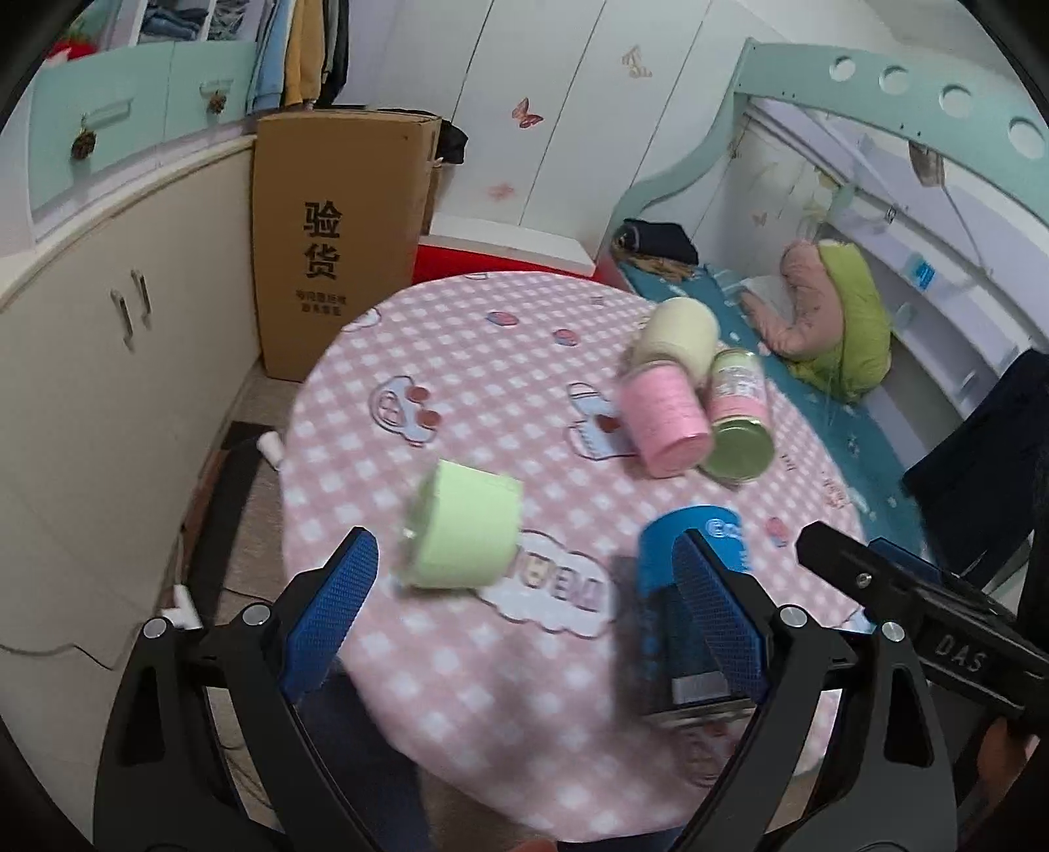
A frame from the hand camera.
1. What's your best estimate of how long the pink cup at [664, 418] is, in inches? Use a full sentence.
The estimate for the length of the pink cup at [664, 418] is 3.3 inches.
